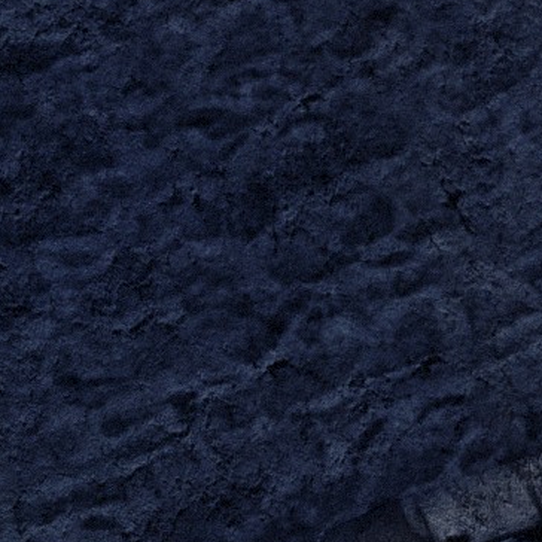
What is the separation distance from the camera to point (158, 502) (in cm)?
192

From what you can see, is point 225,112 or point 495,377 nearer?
point 225,112

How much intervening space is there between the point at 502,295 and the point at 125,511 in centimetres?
165

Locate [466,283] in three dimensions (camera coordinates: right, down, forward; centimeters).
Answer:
(78, 4, 192)

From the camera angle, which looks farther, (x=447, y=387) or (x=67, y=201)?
(x=447, y=387)

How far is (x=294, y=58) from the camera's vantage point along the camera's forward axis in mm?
1836

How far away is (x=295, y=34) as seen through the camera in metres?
1.83

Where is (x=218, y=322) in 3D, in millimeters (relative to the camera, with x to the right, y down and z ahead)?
(-203, 182, 1897)

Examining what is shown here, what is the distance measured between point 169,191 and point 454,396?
1389 mm

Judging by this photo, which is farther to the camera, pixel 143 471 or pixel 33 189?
pixel 143 471

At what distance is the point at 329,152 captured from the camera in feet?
6.15

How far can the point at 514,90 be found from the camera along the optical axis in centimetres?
184

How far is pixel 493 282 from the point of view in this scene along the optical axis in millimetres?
1922

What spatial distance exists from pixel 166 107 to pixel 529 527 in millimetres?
2087

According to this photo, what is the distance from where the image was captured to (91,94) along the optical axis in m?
1.79

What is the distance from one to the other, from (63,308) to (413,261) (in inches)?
53.5

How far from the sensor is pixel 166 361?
1885 mm

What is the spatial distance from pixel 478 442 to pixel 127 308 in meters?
1.47

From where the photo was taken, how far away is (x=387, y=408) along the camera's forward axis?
6.50 ft

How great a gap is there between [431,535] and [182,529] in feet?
3.01

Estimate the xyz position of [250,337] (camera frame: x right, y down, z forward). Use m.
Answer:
(-0.08, 0.24, 1.91)
